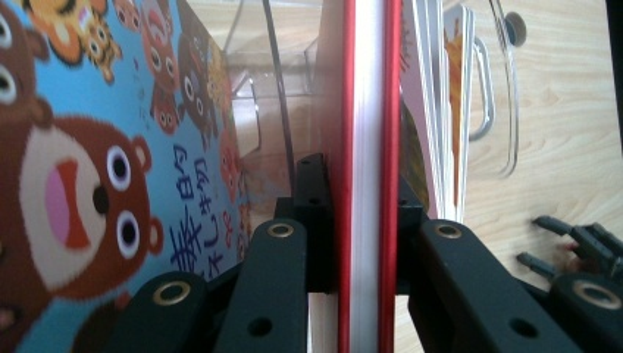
what's the real distance the spot at pixel column 585, row 293 to the spot at pixel column 434, row 46

approx. 6.9 in

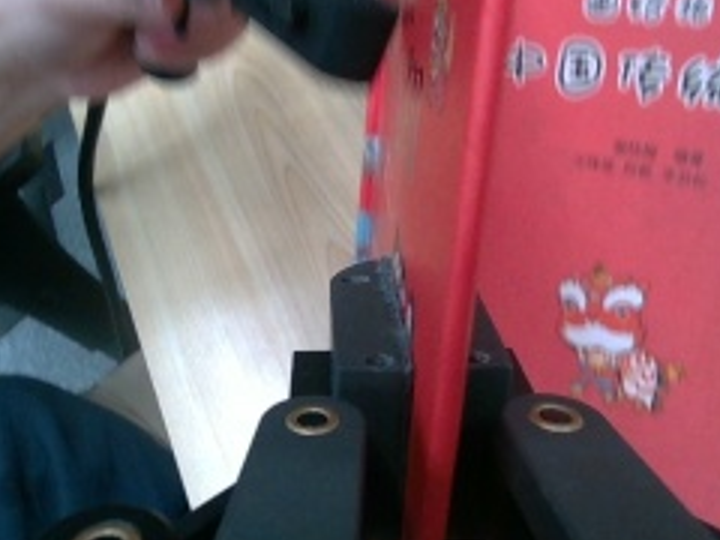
what's the real distance the spot at pixel column 496, row 514 to the spot at pixel column 199, row 148

approx. 14.1 in

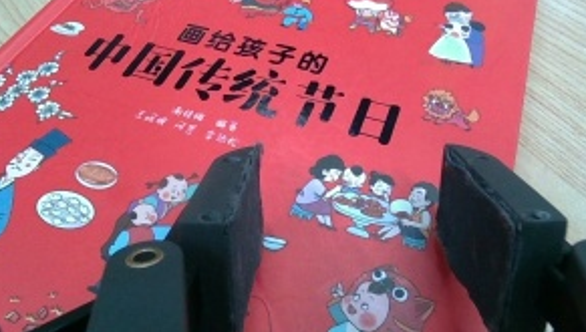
what's the real distance the spot at pixel column 83, row 29 to the spot at pixel column 264, row 304

approx. 4.9 in

